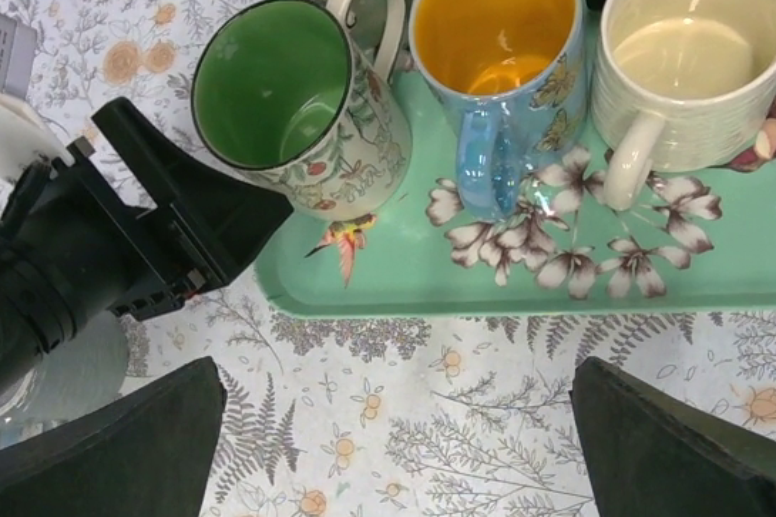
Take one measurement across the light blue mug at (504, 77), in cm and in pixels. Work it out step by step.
Physical size ≈ 7.4 cm
Opposite edges: (438, 100), (584, 50)
Size in pixels = √((584 − 438)² + (100 − 50)²) = 154 px
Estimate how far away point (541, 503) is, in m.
0.373
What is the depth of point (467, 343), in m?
0.400
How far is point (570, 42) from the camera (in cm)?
28.5
